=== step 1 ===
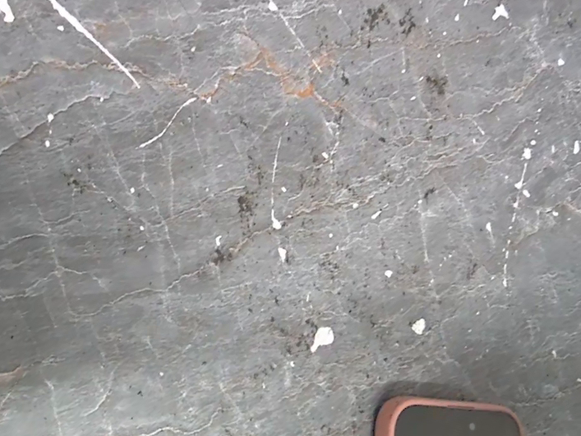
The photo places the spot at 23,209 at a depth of 19 centimeters.
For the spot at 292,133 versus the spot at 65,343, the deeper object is the spot at 292,133.
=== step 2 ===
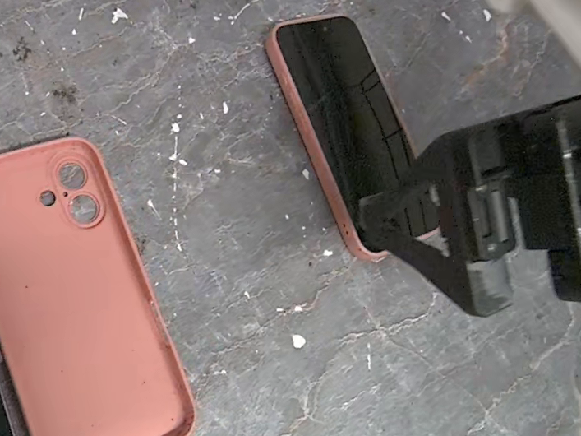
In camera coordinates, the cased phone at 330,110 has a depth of 36 centimeters.
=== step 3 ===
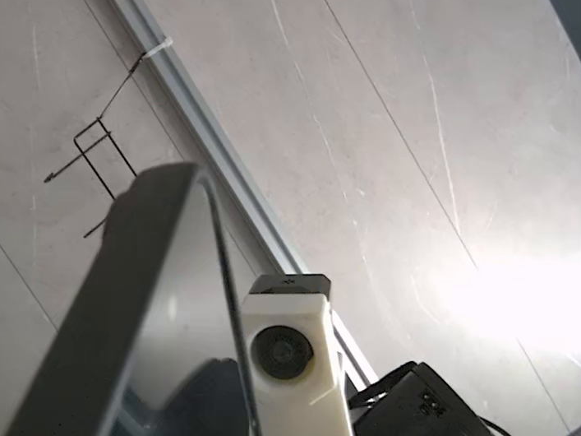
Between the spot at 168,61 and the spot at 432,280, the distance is 44 centimeters.
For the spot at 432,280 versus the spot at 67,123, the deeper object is the spot at 432,280.
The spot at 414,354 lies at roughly 80 centimeters from the camera.
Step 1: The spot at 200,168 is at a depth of 23 centimeters.
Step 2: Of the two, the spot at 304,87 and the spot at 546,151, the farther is the spot at 304,87.
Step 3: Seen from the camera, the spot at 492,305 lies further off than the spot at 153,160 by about 15 centimeters.
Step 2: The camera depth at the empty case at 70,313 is 24 centimeters.
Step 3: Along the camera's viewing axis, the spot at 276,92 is 73 centimeters out.
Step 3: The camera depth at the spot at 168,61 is 66 centimeters.
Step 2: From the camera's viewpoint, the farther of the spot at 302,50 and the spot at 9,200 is the spot at 302,50.
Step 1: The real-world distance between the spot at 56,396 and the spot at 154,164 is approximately 9 centimeters.
